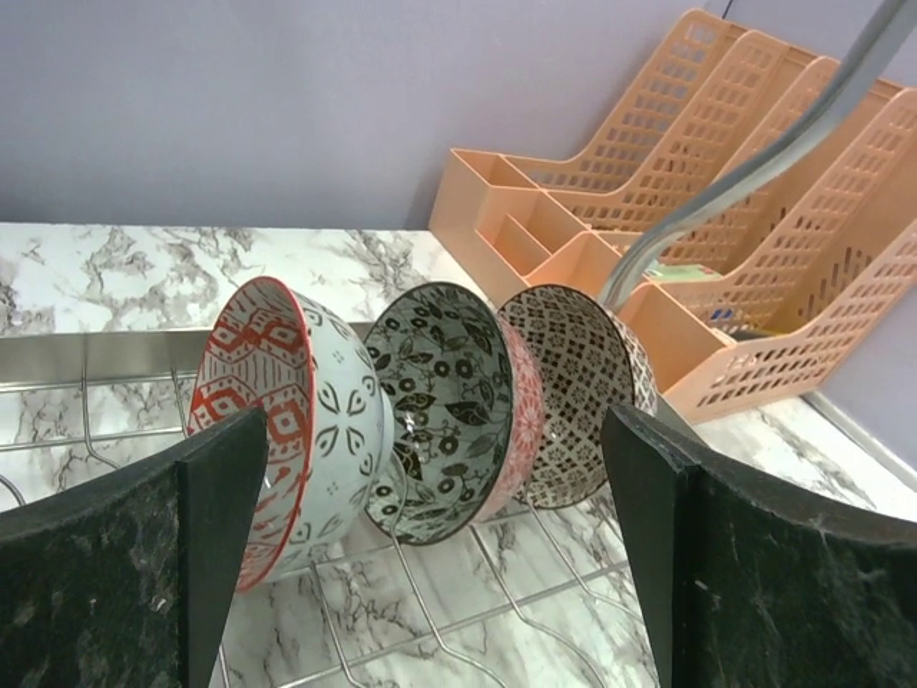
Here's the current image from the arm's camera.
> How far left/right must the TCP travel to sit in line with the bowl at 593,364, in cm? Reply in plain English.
The arm's lateral step to align the jaws with the bowl at 593,364 is 7.2 centimetres to the right.
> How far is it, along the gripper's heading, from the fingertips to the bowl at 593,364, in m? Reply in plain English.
Along the tool axis, the bowl at 593,364 sits beyond the tool tip by 0.085 metres.
